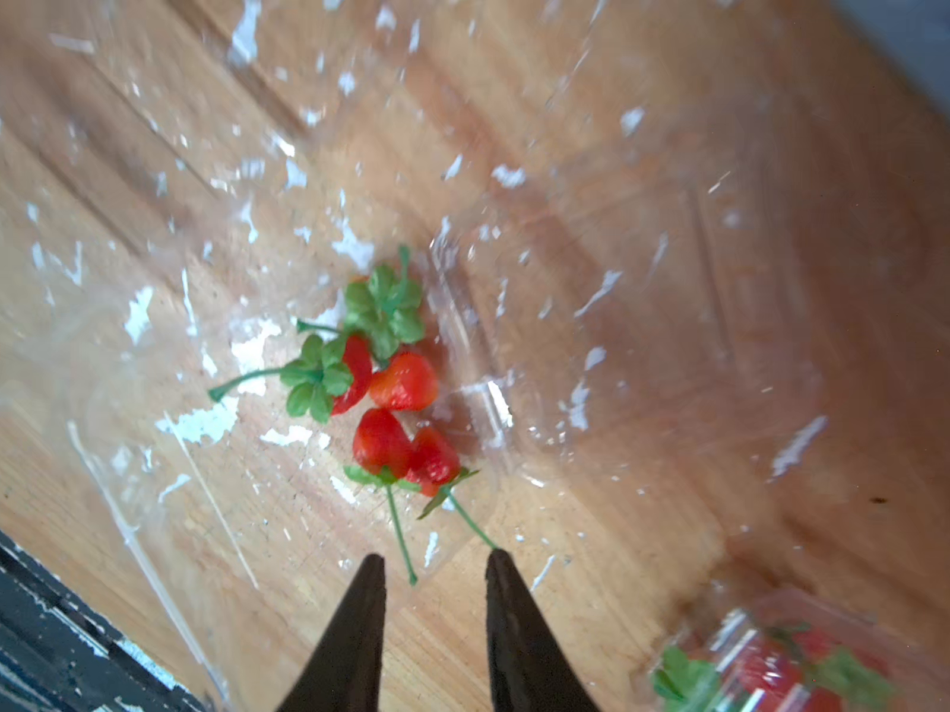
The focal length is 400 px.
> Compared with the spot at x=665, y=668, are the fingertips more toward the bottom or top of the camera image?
top
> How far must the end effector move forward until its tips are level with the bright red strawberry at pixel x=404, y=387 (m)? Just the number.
0.056
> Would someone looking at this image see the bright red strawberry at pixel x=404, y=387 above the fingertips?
yes
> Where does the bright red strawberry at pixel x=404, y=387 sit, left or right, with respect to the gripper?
left
